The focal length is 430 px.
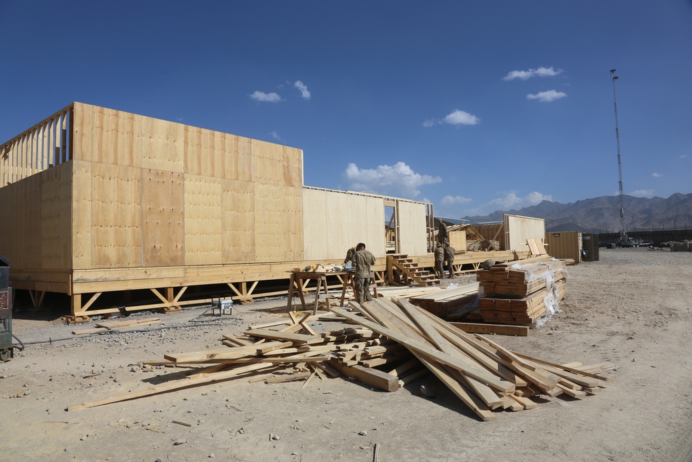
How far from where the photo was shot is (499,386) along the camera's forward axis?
4980 mm

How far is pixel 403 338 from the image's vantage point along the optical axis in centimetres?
630

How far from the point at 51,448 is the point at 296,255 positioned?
12.6 meters

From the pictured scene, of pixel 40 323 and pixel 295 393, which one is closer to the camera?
pixel 295 393

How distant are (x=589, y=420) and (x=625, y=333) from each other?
5.39 m

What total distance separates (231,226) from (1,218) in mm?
8359

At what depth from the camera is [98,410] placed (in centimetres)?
487

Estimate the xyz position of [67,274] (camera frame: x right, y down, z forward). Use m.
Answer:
(-7.33, 1.15, 11.25)

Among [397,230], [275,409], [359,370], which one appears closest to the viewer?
[275,409]

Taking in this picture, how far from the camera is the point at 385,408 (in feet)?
16.6

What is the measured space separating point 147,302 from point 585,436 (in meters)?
12.7

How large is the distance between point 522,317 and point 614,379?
324 cm

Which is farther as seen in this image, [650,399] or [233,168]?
[233,168]

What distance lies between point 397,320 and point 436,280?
37.4ft

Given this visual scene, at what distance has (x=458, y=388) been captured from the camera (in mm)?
5148

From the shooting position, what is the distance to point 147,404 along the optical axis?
16.5 feet

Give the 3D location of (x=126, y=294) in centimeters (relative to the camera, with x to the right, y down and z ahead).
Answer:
(-682, 198, 1331)

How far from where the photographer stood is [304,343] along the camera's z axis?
21.7 feet

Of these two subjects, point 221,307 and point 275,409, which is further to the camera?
point 221,307

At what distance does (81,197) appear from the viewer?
11.4 meters

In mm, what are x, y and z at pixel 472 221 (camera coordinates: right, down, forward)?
(10119, -717, 34062)

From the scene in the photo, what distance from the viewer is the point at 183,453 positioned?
3.85 m

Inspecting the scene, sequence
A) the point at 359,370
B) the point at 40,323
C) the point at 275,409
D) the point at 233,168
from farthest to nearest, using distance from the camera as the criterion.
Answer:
the point at 233,168
the point at 40,323
the point at 359,370
the point at 275,409
